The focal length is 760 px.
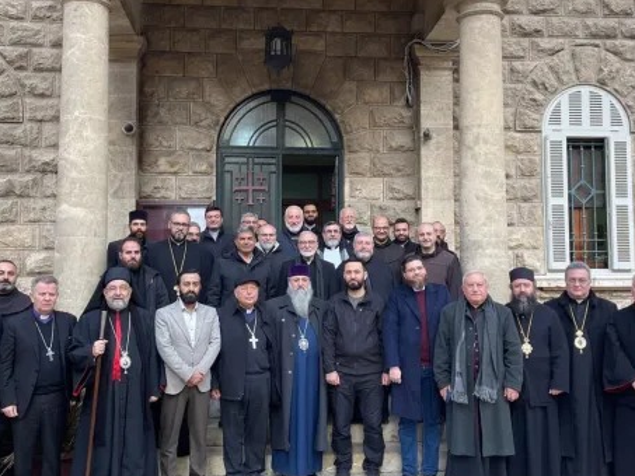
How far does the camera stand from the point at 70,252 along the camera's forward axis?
7.22m

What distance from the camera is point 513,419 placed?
21.0 ft

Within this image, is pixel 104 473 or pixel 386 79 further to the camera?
pixel 386 79

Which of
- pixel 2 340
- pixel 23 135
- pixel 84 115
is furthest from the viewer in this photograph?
pixel 23 135

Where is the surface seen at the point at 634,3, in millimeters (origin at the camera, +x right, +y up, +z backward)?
(4387, 3253, -10447)

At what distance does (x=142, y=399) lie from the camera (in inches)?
238

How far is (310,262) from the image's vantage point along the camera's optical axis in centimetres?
735

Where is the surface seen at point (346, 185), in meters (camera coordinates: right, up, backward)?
(0.40, 0.72, -10.31)

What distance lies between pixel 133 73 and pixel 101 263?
344 centimetres

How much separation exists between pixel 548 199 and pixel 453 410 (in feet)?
16.0

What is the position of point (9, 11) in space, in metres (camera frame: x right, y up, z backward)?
(-3.91, 2.87, -9.49)

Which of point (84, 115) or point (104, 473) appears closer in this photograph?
point (104, 473)

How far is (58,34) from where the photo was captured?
31.4 feet

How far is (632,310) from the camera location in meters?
6.42

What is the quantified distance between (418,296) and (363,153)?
13.0ft

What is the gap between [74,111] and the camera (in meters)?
7.31

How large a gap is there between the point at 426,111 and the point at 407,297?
4172mm

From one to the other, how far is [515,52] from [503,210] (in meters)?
3.40

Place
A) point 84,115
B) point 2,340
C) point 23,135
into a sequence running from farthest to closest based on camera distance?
point 23,135
point 84,115
point 2,340

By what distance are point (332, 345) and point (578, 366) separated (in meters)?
2.07

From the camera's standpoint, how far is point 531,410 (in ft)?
20.8

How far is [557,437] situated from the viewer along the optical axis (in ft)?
20.7
